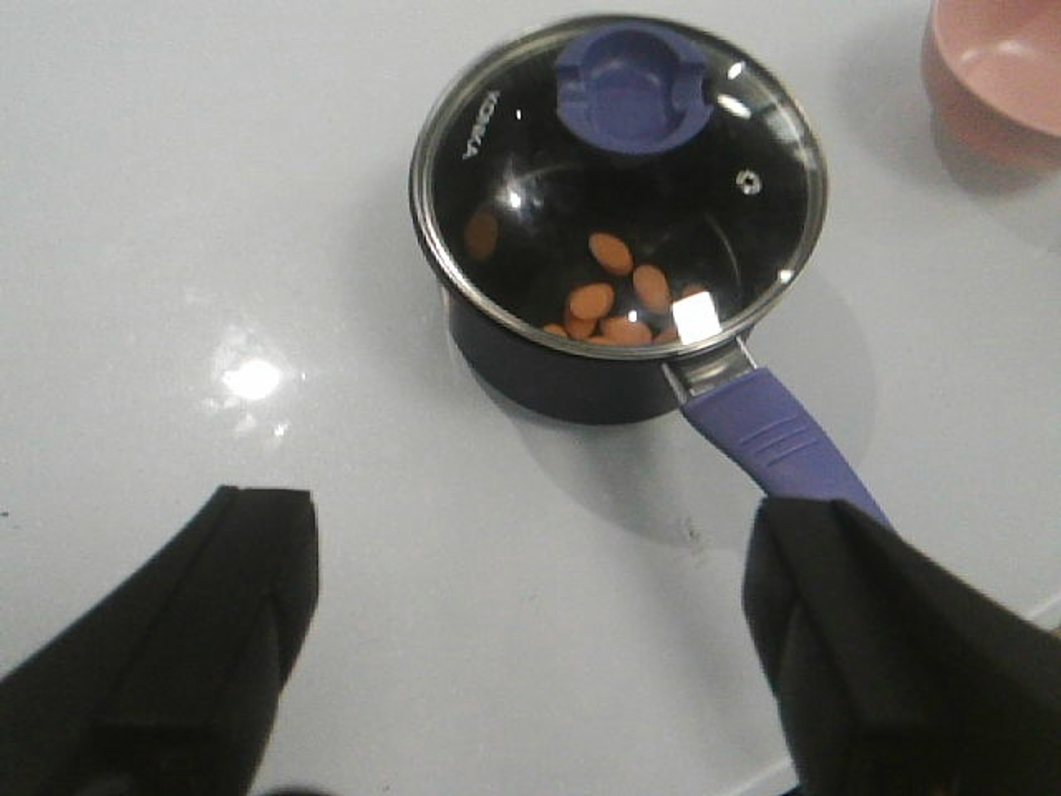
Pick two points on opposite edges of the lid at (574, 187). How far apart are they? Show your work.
Physical span ≈ 17.1 cm
Edge pixels: (411, 187), (824, 187)
Apparent span = 824 - 411 = 413 px
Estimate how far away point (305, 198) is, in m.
0.45
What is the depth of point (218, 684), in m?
0.08
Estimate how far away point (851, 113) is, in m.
0.48
